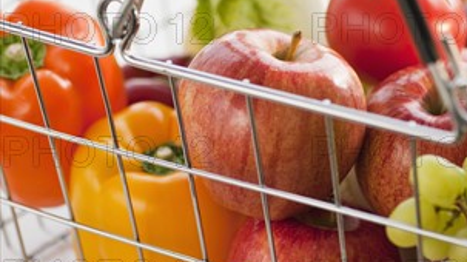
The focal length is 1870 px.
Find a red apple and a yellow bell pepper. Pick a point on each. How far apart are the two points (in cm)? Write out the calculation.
Red apple: pixel (273, 119), depth ≈ 78.5 cm
Yellow bell pepper: pixel (150, 219), depth ≈ 84.4 cm
Offset in the image plane ≈ 7.3 cm
Depth offset = 84.4 − 78.5 = 5.9 cm
Straight-line distance = √(offset in the image plane² + depth offset²) = √(7.3² + 5.9²) = 9.4 cm
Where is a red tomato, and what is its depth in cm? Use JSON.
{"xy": [386, 23], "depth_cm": 88.2}
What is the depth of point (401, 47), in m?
0.886
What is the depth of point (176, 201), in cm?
84.6
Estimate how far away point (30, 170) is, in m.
0.890
